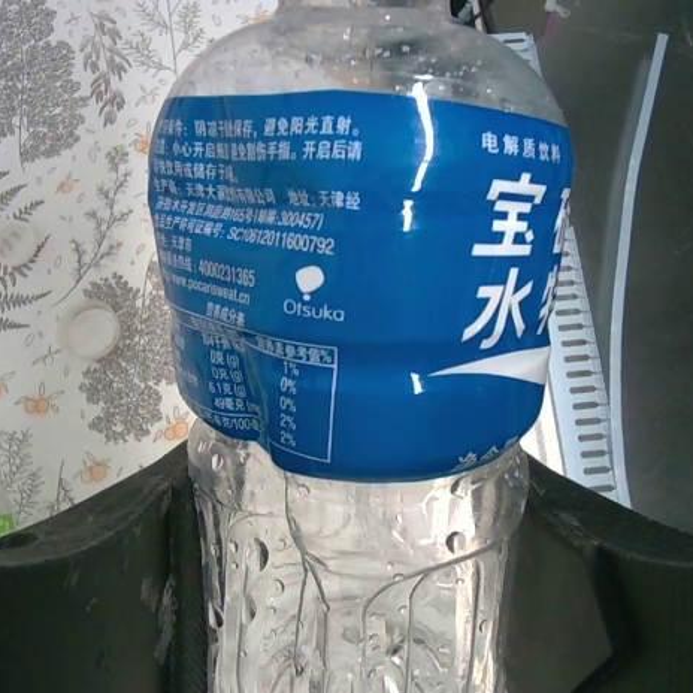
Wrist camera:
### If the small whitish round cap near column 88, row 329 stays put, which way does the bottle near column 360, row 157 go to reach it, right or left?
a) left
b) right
a

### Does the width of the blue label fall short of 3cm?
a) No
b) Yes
a

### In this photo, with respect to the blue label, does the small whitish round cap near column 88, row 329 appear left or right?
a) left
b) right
a

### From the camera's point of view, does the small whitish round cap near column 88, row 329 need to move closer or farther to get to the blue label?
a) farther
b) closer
b

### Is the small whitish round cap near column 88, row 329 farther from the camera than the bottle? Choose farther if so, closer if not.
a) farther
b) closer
a

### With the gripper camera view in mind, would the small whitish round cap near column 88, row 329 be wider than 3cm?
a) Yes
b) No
a

